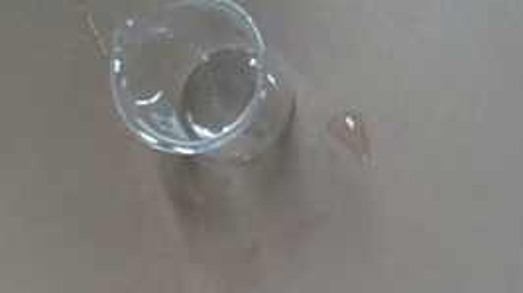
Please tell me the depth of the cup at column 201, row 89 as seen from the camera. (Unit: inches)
approx. 11.1 inches

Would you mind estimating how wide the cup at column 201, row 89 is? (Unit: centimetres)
approx. 6.0 centimetres

